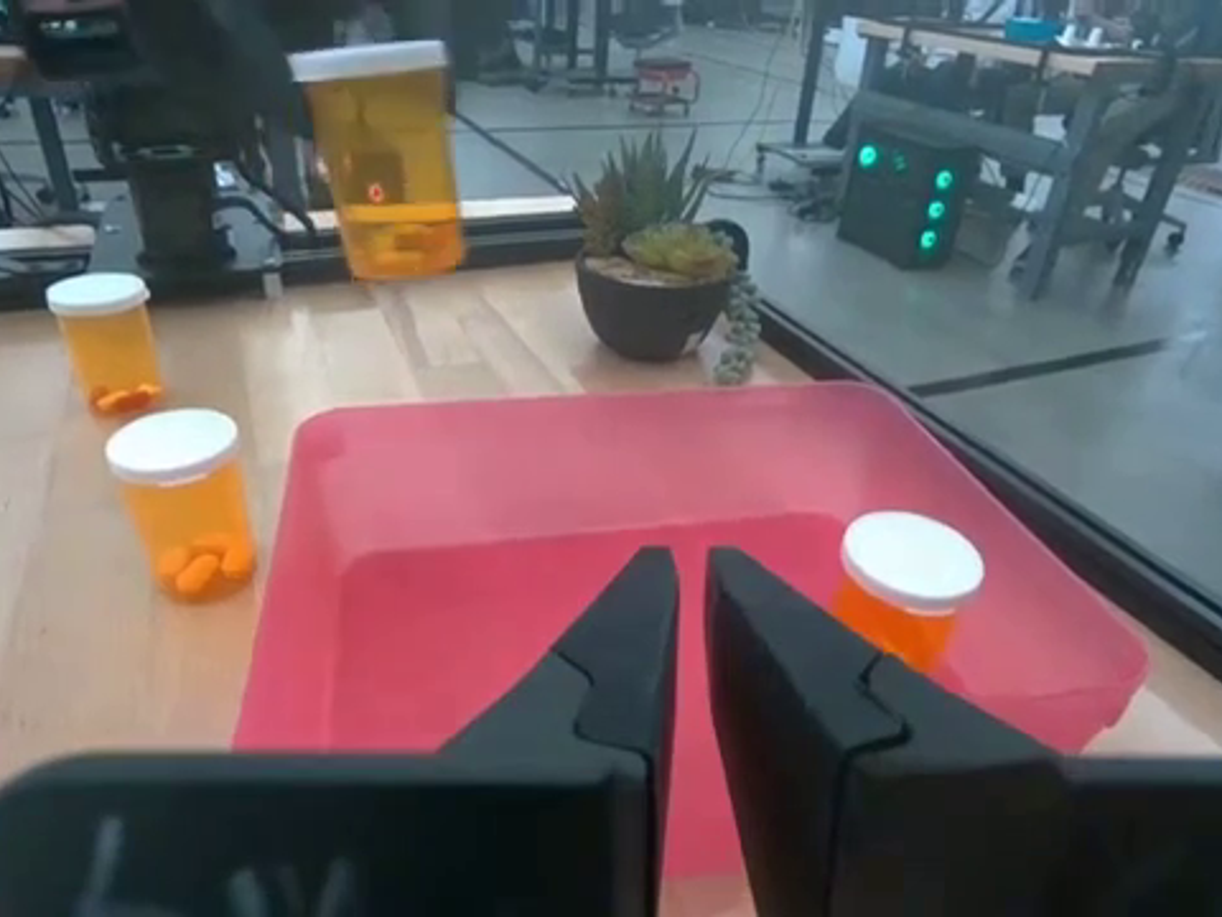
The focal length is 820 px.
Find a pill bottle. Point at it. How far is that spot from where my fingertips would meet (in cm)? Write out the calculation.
Where the fingertips would meet: pixel (692, 594), depth ≈ 10.9 cm
Pill bottle: pixel (174, 449), depth ≈ 29.9 cm
Forward = object depth - fingertip depth = 29.9 - 10.9 = 19.0 cm
Right of the fingertips ≈ -17.1 cm
Down from the fingertips ≈ -2.0 cm
Distance = √(forward² + right² + down²) = √(19.0² + (-17.1)² + (-2.0)²) = 25.6 cm
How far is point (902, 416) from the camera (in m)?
0.36
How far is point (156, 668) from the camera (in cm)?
29.5
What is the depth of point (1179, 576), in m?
0.35
